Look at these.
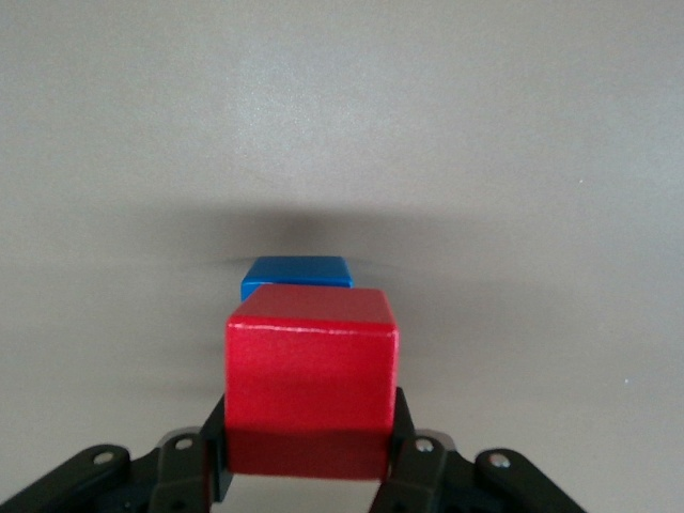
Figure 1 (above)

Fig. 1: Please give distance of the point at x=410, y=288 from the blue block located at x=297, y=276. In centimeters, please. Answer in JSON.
{"result_cm": 7.6}
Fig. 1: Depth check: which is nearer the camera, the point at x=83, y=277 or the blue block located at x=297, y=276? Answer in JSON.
{"result": "blue block located at x=297, y=276"}
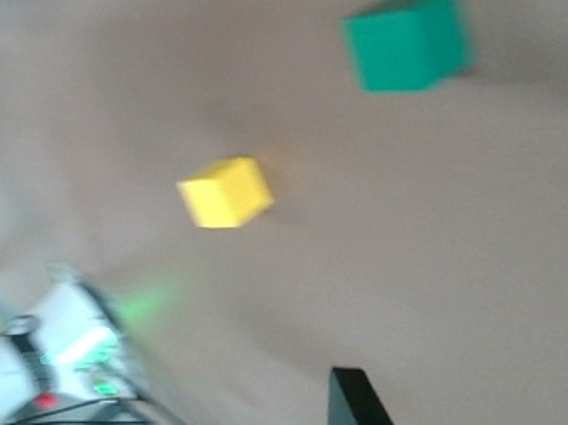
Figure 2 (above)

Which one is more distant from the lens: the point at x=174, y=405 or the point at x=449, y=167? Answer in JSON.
{"result": "point at x=174, y=405"}
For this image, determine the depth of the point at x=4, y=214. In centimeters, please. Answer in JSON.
{"result_cm": 120.9}
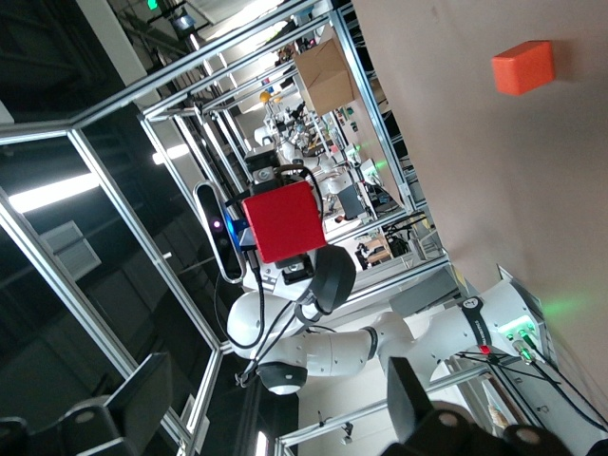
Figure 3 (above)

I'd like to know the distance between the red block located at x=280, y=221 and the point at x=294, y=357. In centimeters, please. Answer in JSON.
{"result_cm": 61.3}
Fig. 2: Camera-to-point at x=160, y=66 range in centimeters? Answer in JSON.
{"result_cm": 64.3}
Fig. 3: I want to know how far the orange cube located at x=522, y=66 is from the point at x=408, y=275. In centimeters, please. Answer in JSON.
{"result_cm": 125.4}
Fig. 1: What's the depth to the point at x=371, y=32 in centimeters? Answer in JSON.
{"result_cm": 20.6}
